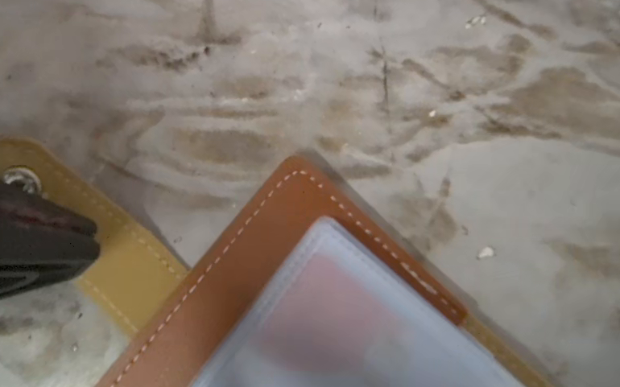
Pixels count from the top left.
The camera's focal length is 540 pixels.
Please compute the straight-line distance between the spot at (x=439, y=4) and the spot at (x=519, y=113). I need it in mm.
Answer:
roughly 36 mm
How far away from the viewer does the spot at (x=605, y=380) sit? I need it in mm.
Answer:
It's 137 mm away.
please estimate depth for the spot at (x=430, y=294)
I need it in mm.
Answer:
Around 136 mm.
Could you work out the distance between the spot at (x=59, y=60) and the spot at (x=605, y=380)? I need it in mm.
Answer:
~164 mm
How far is the spot at (x=519, y=113) from me, looking through this camera? I need it in mm.
Answer:
It's about 144 mm away.
The spot at (x=6, y=333) is how far from the camera? I need it in mm.
Answer:
The spot at (x=6, y=333) sits about 147 mm away.
Give me the range from the camera to the spot at (x=59, y=60). I need it in mm.
Answer:
Its depth is about 153 mm.
